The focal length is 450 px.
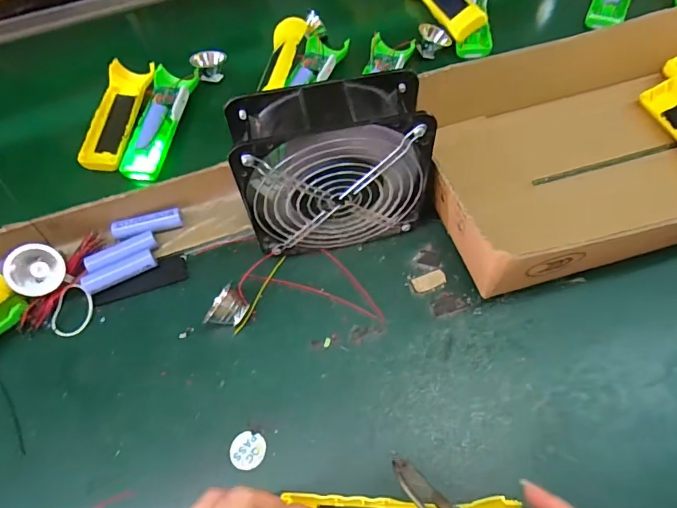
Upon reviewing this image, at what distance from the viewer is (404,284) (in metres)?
0.412

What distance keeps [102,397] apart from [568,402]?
1.236 feet

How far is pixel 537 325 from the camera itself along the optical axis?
0.386 m

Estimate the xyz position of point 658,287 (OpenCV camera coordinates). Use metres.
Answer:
(0.276, 0.029, 0.392)

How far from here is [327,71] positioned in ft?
1.786

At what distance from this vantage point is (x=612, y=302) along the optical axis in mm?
391

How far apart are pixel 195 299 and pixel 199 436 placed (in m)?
0.121

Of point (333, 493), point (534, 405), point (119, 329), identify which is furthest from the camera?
point (119, 329)

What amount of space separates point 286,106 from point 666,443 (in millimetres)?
382

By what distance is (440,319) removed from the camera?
39.3 cm

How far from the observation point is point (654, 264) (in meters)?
0.399

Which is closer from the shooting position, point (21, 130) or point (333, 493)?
point (333, 493)

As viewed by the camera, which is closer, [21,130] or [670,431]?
[670,431]

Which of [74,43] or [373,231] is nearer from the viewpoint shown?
[373,231]

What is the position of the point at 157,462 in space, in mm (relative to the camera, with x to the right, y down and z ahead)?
(-140, 161, 351)

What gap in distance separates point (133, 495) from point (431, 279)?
11.61 inches

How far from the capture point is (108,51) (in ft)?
2.614

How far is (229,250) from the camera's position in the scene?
1.459 ft

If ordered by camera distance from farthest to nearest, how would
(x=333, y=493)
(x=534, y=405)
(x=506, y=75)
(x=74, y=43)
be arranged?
(x=74, y=43) → (x=506, y=75) → (x=534, y=405) → (x=333, y=493)

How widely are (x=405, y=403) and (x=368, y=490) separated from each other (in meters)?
0.069

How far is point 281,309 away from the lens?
0.409 metres

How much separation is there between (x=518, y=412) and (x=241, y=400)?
219 millimetres

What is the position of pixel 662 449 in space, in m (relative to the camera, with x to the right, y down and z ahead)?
(0.242, 0.146, 0.339)
